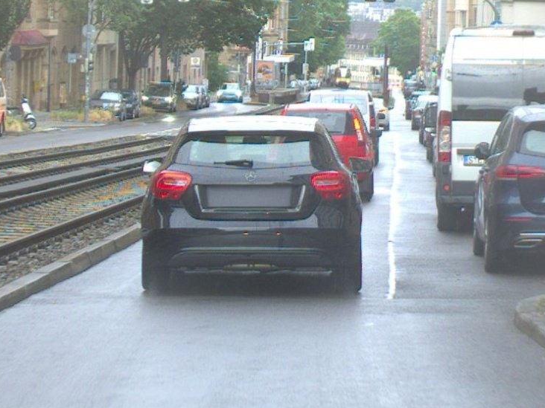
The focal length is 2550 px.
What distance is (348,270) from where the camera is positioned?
20069 millimetres

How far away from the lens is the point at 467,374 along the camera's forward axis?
13.7 m

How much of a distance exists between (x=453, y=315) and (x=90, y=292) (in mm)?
3086

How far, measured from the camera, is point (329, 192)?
19.6m

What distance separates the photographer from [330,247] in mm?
19517

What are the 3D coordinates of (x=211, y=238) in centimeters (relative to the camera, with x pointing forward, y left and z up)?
(1954, 47, -26)

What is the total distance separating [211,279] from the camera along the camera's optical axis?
20.8 meters

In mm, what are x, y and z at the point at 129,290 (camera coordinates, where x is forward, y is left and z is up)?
(19852, 1115, -665)

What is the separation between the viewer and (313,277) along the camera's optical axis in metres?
19.5

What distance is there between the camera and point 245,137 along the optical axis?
65.1ft

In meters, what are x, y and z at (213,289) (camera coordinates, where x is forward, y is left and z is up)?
(19.95, 0.46, -0.67)

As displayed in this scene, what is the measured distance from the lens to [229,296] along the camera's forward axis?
19.5 m

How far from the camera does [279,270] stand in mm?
19654

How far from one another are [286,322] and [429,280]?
4.45m
